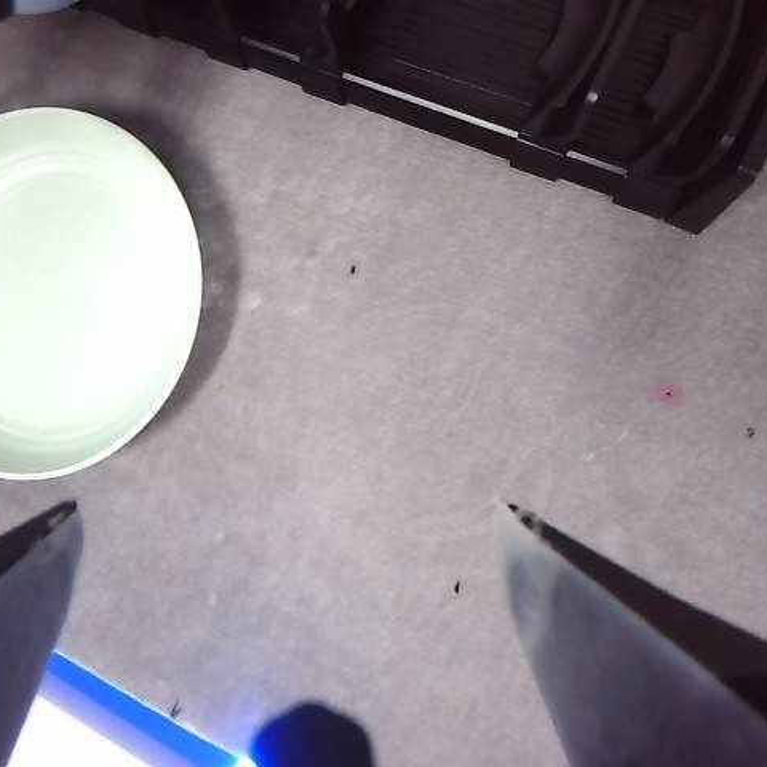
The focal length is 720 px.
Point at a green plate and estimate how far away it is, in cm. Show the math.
Location: (35, 288)
Edge pixels: (36, 107), (36, 480)
Size in pixels = 480 - 107 = 373 px
True size ≈ 20.2 cm
Distance = focal length × true size / size in pixels = 720 × 20.2 / 373 = 39.0 cm
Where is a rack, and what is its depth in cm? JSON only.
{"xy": [529, 82], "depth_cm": 34.6}
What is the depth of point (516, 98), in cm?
34.7
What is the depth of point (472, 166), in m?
0.36
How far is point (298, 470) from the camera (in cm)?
37.3
